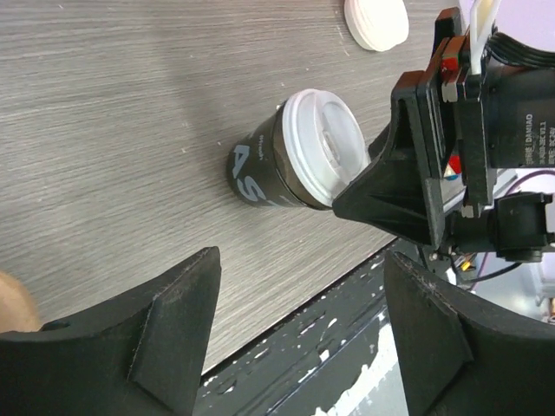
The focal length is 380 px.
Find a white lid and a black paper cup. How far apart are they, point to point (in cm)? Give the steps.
White lid: pixel (376, 19), depth ≈ 45.4 cm
Black paper cup: pixel (292, 166), depth ≈ 25.0 cm
Gap in the image plane ≈ 22.4 cm
Depth gap = 45.4 − 25.0 = 20.4 cm
Total distance = √(gap in the image plane² + depth gap²) = √(22.4² + 20.4²) = 30.3 cm
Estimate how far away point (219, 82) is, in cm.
34.0
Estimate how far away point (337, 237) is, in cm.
41.7
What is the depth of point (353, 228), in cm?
43.6
